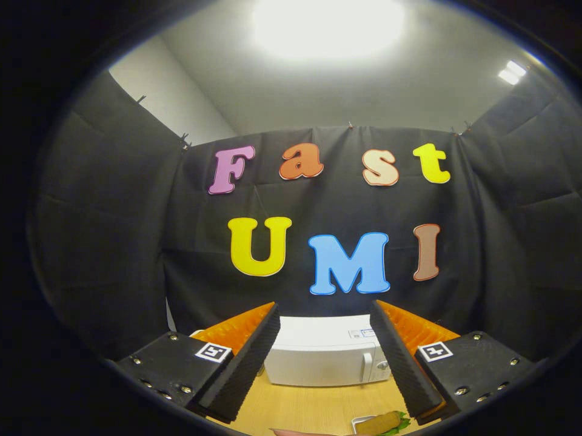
Question: is the surface at (381, 223) behind the door handle at pixel (367, 367) depth-wise
(yes/no)
Answer: Yes

Question: Check whether the distance from the camera to the surface at (443, 264) is below 0.5 m. (yes/no)
Answer: No

Question: How much deeper does the surface at (368, 112) sit in the image than the surface at (341, 139)?
Answer: 0.97 m behind.

Question: please estimate depth for the surface at (459, 343)
Answer: 0.05 m.

